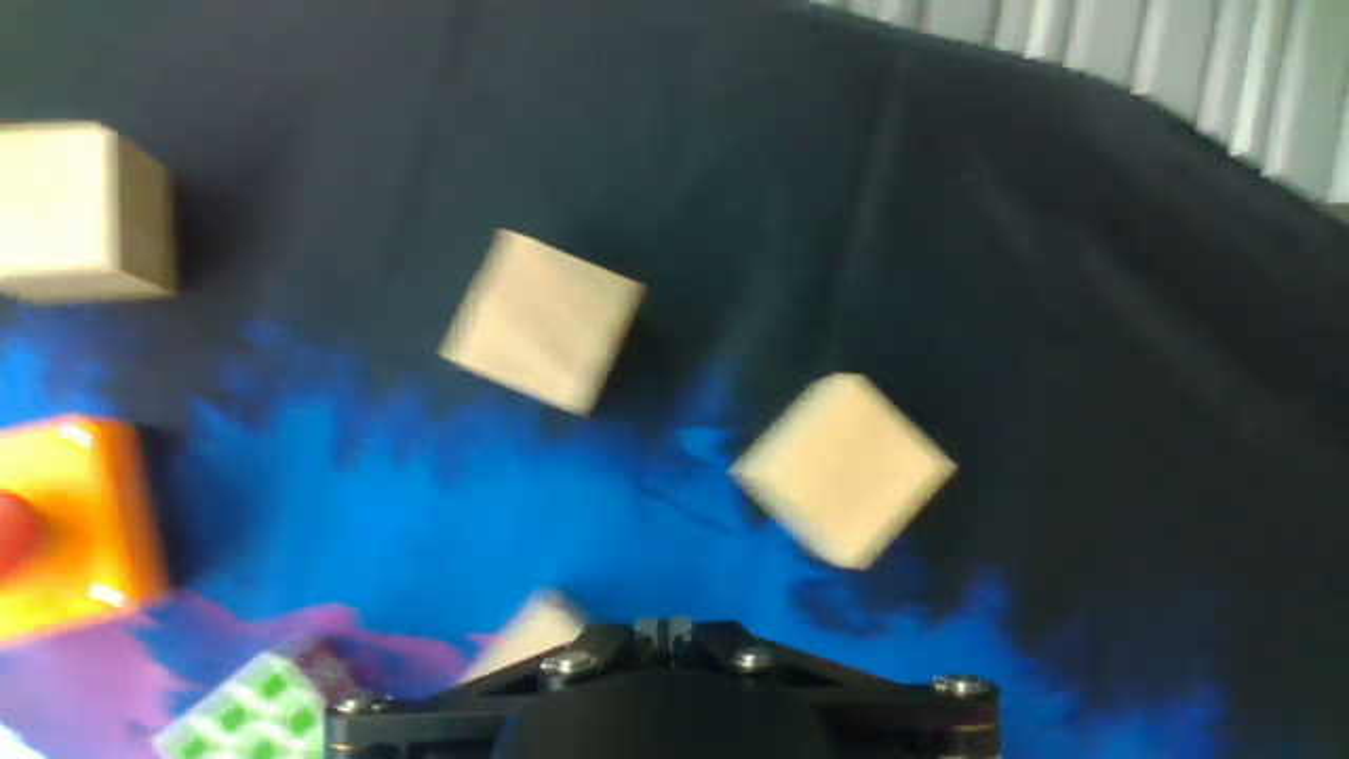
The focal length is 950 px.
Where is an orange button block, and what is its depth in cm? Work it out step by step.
Position in the image: (72, 466)
Opposite edges: (44, 423), (87, 625)
Size in pixels = √((87 - 44)² + (625 - 423)²) = 207 px
Physical size ≈ 7.8 cm
Distance from the camera = focal length × physical size / size in pixels = 950 × 7.8 / 207 = 35.8 cm
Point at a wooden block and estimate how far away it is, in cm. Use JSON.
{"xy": [87, 199], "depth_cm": 37.6}
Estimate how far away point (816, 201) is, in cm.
46.9
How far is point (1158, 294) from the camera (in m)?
0.481
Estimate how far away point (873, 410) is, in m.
0.403
